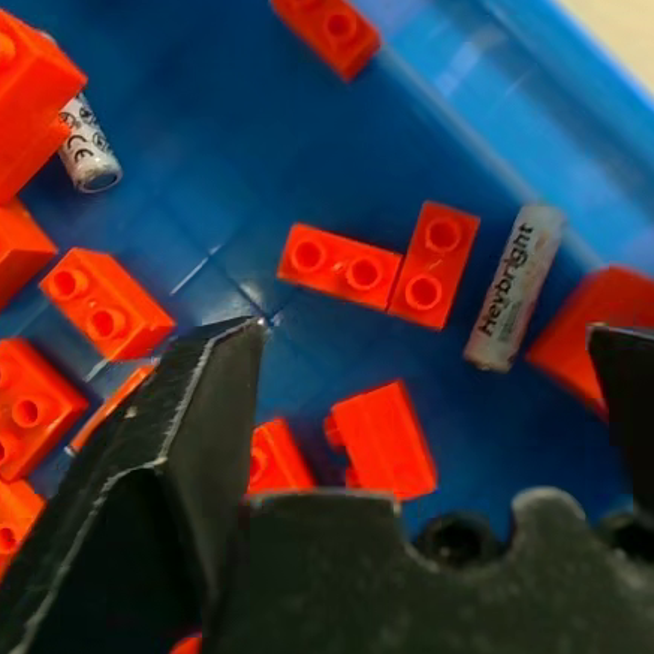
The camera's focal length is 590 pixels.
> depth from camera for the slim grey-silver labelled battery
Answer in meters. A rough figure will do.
0.16 m
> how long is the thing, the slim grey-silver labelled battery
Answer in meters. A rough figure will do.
0.05 m
